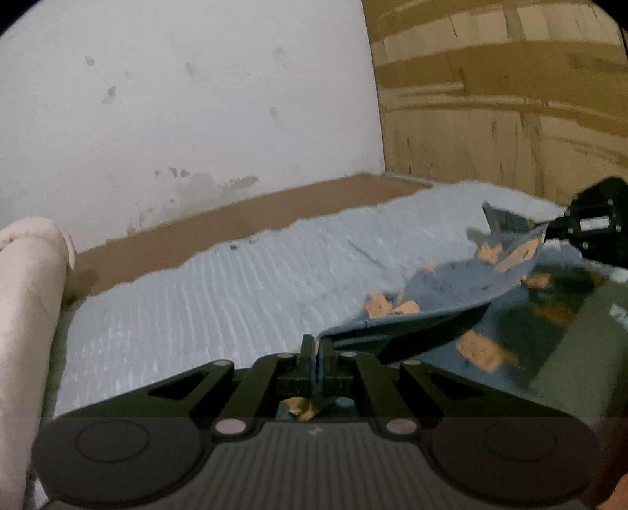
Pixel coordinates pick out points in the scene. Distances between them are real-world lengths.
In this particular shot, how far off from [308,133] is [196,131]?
0.57 meters

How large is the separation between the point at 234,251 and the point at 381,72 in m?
1.38

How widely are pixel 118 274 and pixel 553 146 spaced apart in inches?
58.16

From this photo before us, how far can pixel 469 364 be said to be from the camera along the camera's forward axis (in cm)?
24.1

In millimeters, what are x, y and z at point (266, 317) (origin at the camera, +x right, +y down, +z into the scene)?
(-68, 64, 386)

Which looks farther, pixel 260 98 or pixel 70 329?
pixel 260 98

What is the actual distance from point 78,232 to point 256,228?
1.01 m

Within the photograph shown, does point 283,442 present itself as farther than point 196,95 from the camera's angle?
No

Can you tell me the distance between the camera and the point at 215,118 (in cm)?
118.5

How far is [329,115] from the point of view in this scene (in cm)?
139.1

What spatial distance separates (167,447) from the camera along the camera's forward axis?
1.82 inches

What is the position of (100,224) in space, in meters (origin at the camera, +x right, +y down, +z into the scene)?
(-1.065, -0.228, 1.129)

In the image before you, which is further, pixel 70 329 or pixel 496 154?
pixel 496 154

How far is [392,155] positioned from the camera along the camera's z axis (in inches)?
59.87

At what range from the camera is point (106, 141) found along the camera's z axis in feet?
3.28

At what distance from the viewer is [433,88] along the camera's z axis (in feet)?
3.46

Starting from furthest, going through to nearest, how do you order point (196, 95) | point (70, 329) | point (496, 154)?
point (196, 95) → point (496, 154) → point (70, 329)

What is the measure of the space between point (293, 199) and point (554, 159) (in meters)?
1.05

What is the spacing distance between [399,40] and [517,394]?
1.57 meters

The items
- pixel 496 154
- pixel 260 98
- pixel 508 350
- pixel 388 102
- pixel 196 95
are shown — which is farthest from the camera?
pixel 388 102

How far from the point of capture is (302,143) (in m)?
1.40

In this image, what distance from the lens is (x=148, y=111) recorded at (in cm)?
103.7

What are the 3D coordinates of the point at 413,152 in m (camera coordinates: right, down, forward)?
(0.493, -0.606, 1.356)
